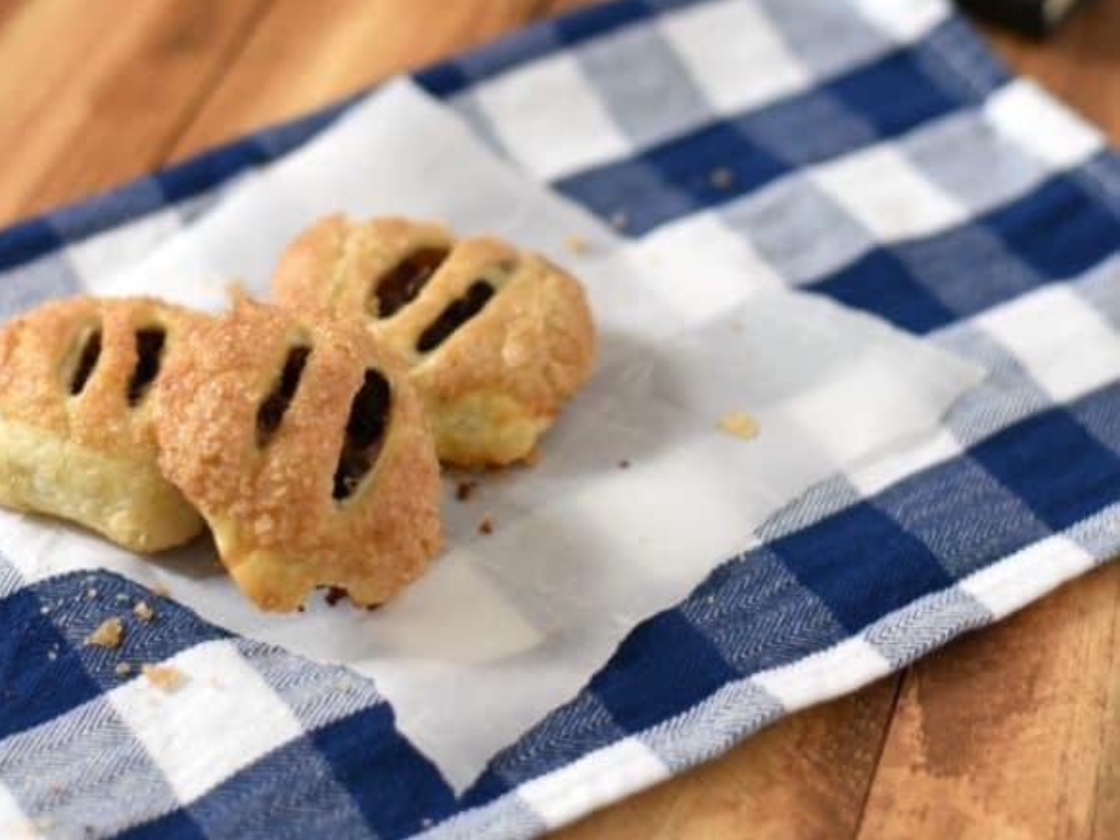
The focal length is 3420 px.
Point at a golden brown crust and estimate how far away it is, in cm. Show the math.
Pixel: (442, 330)
Endpoints: (300, 233), (570, 394)
Apparent size = sqrt((570 - 300)**2 + (394 - 233)**2) = 314 px
Physical size ~ 7.2 cm
Depth = focal length * physical size / apparent size = 3420 * 7.2 / 314 = 78.4 cm
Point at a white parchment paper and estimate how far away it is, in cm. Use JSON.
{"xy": [576, 490], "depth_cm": 77.7}
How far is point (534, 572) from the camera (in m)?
0.759
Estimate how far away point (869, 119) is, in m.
0.895
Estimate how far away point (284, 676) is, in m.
0.740
